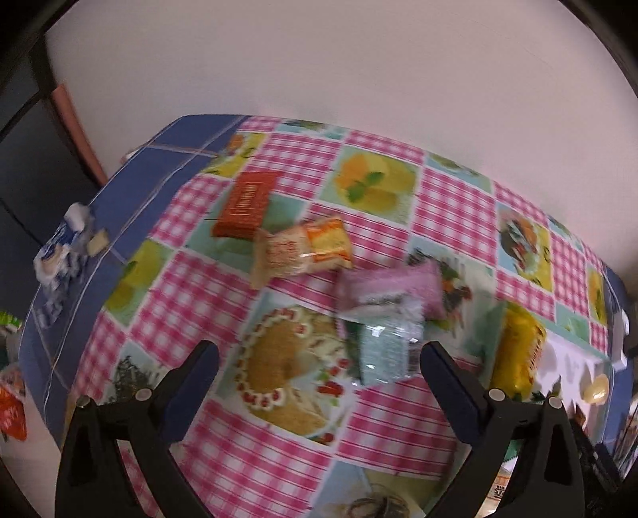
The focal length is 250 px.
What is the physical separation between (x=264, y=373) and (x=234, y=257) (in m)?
0.13

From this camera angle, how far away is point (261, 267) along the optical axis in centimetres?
22.1

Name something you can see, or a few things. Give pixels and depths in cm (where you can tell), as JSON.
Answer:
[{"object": "pink packet", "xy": [393, 285], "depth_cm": 20.0}, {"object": "crumpled blue-white wrapper", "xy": [64, 247]}, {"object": "orange-yellow packet", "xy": [303, 249], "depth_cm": 21.7}, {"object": "flat red packet", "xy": [249, 203], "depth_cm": 27.4}, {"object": "pale blue packet", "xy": [383, 351], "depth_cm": 17.4}]

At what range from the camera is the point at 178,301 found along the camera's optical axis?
0.23 metres

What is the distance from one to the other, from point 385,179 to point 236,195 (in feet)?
0.64

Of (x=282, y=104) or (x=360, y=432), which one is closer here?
(x=360, y=432)

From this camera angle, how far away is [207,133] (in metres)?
0.39

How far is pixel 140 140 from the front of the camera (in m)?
0.57

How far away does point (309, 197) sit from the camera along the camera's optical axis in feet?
0.96

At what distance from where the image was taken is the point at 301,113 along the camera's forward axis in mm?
366

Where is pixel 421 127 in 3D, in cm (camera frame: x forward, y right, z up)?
(30.1, 15.8, 22.2)

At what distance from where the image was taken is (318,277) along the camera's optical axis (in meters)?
0.24

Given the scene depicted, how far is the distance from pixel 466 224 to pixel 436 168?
0.10 m

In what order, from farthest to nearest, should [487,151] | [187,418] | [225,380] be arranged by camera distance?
1. [487,151]
2. [225,380]
3. [187,418]

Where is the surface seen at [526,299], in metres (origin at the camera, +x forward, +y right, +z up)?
(0.224, 0.263, -0.033)

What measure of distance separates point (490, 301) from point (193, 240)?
353 mm

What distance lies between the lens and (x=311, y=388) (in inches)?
7.66

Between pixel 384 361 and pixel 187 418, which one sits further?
pixel 384 361
